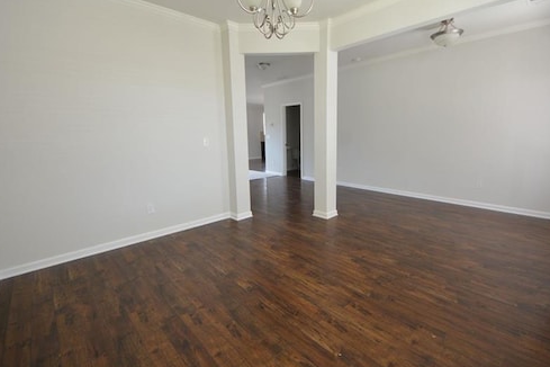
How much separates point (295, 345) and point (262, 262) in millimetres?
1076

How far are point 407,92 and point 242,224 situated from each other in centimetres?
394

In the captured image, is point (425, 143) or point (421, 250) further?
point (425, 143)

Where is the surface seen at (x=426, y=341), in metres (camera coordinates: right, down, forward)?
(0.96, 0.98, 1.64)

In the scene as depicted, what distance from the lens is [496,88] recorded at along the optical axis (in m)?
3.74

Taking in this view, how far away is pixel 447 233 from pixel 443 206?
1353 mm

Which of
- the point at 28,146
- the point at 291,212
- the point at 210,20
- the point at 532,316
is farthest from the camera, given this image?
the point at 291,212

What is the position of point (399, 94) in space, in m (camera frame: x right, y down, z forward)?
(2.50, -1.79, 4.87)

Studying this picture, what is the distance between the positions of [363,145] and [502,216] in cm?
277

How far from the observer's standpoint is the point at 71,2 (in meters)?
2.62

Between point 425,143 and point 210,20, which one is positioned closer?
point 210,20

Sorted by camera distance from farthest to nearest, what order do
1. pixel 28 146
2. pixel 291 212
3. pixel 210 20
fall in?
pixel 291 212 → pixel 210 20 → pixel 28 146

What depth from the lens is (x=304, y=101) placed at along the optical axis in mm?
6750

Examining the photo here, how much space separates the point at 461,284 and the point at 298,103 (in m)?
5.73

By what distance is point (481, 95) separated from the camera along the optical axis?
3.89m

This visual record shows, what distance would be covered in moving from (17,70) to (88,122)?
652 mm

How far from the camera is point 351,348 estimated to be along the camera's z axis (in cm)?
163

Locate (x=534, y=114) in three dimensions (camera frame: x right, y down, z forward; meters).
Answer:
(3.81, -1.02, 3.46)

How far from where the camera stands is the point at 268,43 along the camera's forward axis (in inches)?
140

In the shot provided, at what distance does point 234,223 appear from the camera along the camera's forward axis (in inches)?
153

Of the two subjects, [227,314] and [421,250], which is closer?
[227,314]

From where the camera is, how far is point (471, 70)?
3933 millimetres

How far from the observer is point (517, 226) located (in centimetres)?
331
